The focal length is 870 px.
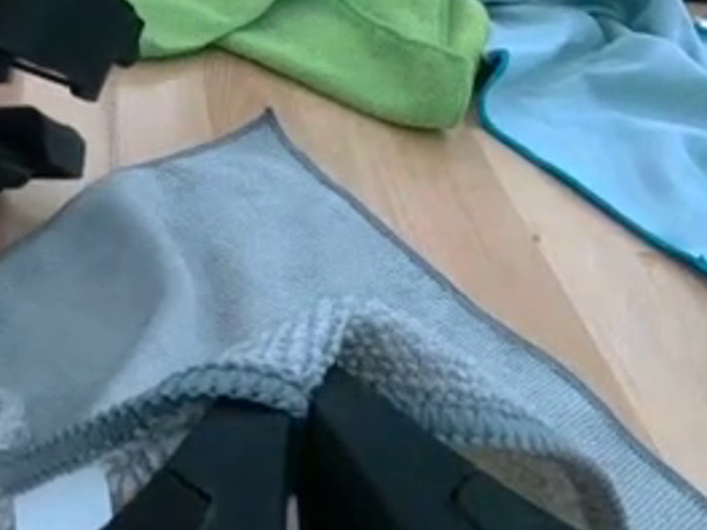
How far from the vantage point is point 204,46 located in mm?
478

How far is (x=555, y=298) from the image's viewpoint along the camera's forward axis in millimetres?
384

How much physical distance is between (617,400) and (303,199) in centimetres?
14.8

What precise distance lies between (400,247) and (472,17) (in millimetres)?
199

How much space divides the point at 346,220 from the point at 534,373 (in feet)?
0.330

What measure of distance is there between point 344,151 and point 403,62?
0.220ft

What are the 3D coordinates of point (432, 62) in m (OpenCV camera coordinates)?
(0.039, -0.104, 0.457)

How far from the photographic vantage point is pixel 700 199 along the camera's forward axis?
460 mm

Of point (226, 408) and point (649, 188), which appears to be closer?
point (226, 408)

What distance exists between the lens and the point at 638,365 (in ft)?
1.195

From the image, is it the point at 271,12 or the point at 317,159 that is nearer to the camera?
the point at 317,159

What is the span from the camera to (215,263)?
0.331m

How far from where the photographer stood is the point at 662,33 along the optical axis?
0.564 meters

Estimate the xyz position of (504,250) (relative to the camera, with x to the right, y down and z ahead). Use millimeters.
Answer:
(65, -7, 402)

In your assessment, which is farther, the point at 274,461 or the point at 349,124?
the point at 349,124

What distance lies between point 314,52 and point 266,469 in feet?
1.406

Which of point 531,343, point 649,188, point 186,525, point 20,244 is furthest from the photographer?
point 649,188

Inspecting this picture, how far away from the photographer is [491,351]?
344mm

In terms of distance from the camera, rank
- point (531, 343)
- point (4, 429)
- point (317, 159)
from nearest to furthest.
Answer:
point (4, 429), point (531, 343), point (317, 159)

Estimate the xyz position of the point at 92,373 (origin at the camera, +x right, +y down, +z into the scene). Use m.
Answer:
(-0.087, 0.036, 0.281)

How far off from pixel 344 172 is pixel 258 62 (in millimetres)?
103

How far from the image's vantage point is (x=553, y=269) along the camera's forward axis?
40.1 cm

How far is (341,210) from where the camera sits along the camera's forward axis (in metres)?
0.389
